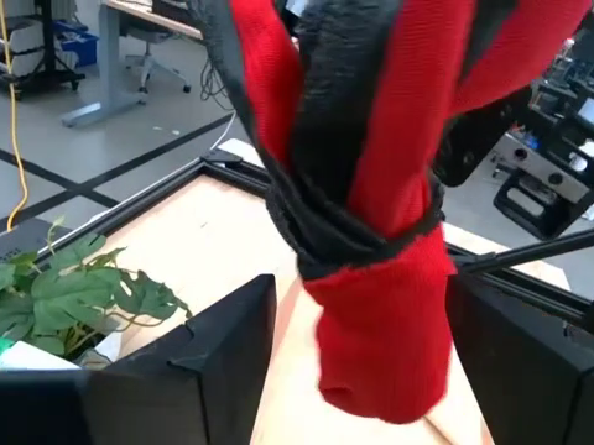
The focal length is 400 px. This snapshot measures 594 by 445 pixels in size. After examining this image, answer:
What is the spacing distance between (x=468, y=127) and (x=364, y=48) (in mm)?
111

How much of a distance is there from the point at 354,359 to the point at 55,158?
243.7cm

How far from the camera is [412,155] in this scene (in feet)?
0.295

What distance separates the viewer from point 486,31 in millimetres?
84

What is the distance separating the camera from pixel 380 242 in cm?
10.5

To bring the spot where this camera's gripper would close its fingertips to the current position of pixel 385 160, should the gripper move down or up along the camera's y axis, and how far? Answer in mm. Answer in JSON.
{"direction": "up", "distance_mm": 35}

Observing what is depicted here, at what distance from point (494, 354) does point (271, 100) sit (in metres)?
0.077

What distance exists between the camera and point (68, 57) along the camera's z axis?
284.0cm

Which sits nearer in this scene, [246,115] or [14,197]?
[246,115]

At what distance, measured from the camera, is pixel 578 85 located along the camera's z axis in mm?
3251

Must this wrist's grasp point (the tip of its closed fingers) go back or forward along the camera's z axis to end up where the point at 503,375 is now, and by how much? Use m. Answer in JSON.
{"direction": "back", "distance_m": 0.032}

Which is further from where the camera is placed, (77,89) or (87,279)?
(77,89)

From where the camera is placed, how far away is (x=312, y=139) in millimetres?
100

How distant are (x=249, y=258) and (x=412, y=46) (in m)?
0.520

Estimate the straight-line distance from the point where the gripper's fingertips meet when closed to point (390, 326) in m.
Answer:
0.018

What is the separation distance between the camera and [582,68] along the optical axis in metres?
3.532

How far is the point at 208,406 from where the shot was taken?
0.064 metres

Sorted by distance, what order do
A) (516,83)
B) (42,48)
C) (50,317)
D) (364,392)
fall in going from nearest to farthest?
(516,83) → (364,392) → (50,317) → (42,48)

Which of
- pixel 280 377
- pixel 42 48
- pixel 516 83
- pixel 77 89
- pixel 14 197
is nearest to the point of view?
pixel 516 83

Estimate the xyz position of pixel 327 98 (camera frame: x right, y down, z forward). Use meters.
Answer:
(0.007, -0.029, 0.093)

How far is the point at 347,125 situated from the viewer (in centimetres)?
9.4

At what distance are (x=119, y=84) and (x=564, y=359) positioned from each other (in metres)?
3.250

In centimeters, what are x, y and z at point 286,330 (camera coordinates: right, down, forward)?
(-1.2, 13.2, 49.2)

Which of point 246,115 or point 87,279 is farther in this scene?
point 87,279

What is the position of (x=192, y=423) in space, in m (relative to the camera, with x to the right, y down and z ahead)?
(-0.015, 0.029, 0.059)

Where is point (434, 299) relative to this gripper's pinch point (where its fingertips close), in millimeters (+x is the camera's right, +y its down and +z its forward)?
(23, 4, 10)

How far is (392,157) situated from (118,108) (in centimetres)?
307.3
